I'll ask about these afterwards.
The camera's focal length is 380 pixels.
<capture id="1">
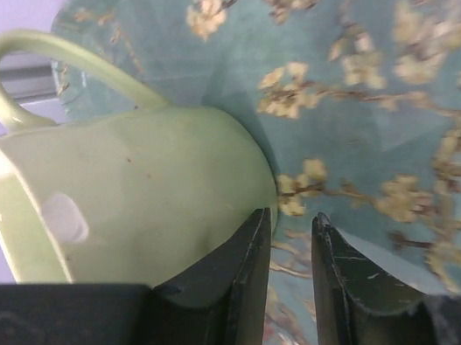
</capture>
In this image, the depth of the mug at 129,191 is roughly 12.3 cm.
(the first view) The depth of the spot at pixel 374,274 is 8.2 cm.
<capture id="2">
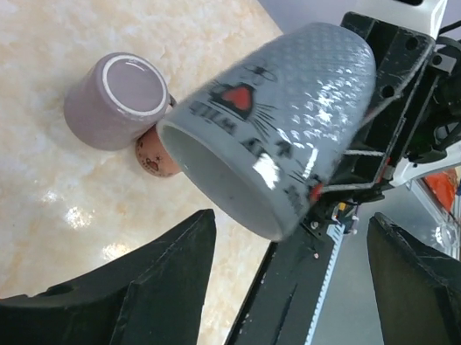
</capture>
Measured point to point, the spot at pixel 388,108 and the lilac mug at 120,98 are 27.9 cm apart.
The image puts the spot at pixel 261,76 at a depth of 14.4 cm.
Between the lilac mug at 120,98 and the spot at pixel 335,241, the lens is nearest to the lilac mug at 120,98.
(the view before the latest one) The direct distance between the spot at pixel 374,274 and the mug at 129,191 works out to 7.7 cm.
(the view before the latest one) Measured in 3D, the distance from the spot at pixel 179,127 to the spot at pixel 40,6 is 16.1 cm.
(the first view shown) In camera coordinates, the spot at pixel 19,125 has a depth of 14.4 cm.
